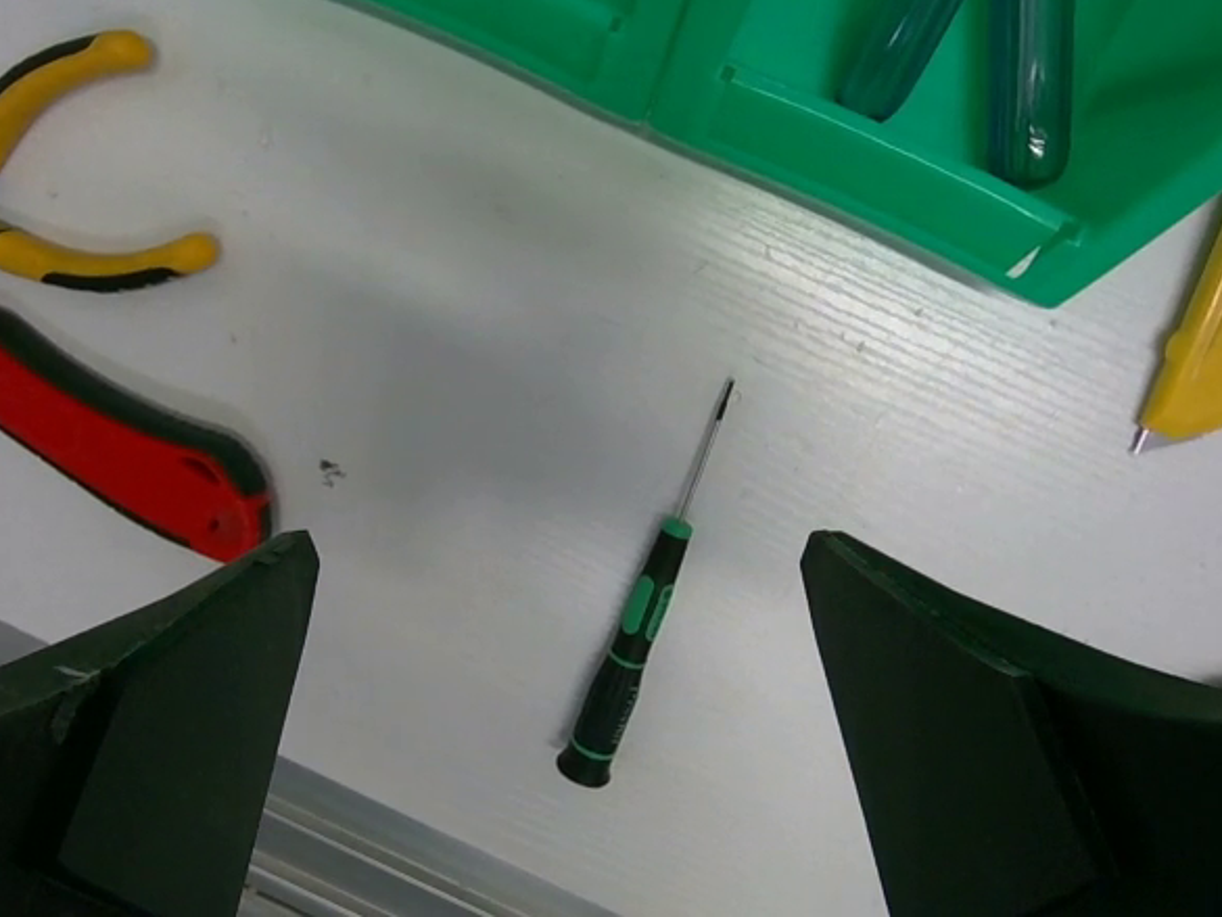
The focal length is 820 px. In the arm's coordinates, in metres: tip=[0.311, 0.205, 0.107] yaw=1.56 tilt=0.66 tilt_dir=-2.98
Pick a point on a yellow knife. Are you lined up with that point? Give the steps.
Yellow knife: at (1189, 354)
Spot straight below the gripper: (608, 421)
Offset right in the picture ≈ 0.169 m
Offset up in the picture ≈ 0.023 m
Picture right, in the arm's axes = (cos(yaw), sin(yaw)) = (cos(1.56), sin(1.56)) = (0.011, 1.000)
Picture up, in the arm's axes = (-sin(yaw), cos(yaw)) = (-1.000, 0.011)
Move = offset right × picture right + offset up × picture up = 0.169 × (0.011, 1.000) + 0.023 × (-1.000, 0.011) = (-0.021, 0.169) m
Target = tip + move = (0.311, 0.205) + (-0.021, 0.169) = (0.290, 0.374) m
Distance to move = √((-0.021)² + 0.169²) = 0.170 m
Lined up (within 0.02 m)? 0.170 ≥ 0.02, so no
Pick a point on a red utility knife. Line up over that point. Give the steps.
Red utility knife: at (88, 427)
Spot straight below the gripper: (608, 421)
Offset right in the picture ≈ -0.168 m
Offset up in the picture ≈ 0.000 m
Picture right, in the arm's axes = (cos(yaw), sin(yaw)) = (cos(1.56), sin(1.56)) = (0.011, 1.000)
Picture up, in the arm's axes = (-sin(yaw), cos(yaw)) = (-1.000, 0.011)
Move = offset right × picture right + offset up × picture up = -0.168 × (0.011, 1.000) + 0.000 × (-1.000, 0.011) = (-0.002, -0.168) m
Target = tip + move = (0.311, 0.205) + (-0.002, -0.168) = (0.309, 0.037) m
Distance to move = √((-0.002)² + (-0.168)²) = 0.168 m
Lined up already (within 0.02 m)? 0.168 ≥ 0.02, so no
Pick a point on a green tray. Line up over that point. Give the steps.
Green tray: at (519, 1)
Spot straight below the gripper: (608, 421)
Offset right in the picture ≈ -0.018 m
Offset up in the picture ≈ 0.114 m
Picture right, in the arm's axes = (cos(yaw), sin(yaw)) = (cos(1.56), sin(1.56)) = (0.011, 1.000)
Picture up, in the arm's axes = (-sin(yaw), cos(yaw)) = (-1.000, 0.011)
Move = offset right × picture right + offset up × picture up = -0.018 × (0.011, 1.000) + 0.114 × (-1.000, 0.011) = (-0.114, -0.017) m
Target = tip + move = (0.311, 0.205) + (-0.114, -0.017) = (0.197, 0.188) m
Distance to move = √((-0.114)² + (-0.017)²) = 0.115 m
Lined up already (within 0.02 m)? 0.115 ≥ 0.02, so no
